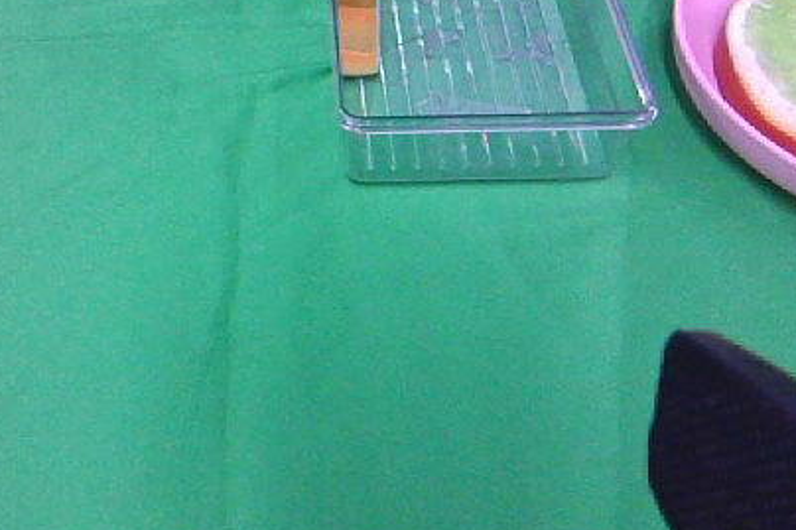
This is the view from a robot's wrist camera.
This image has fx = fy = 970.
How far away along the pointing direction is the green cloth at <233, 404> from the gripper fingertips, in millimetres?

roughly 220 mm

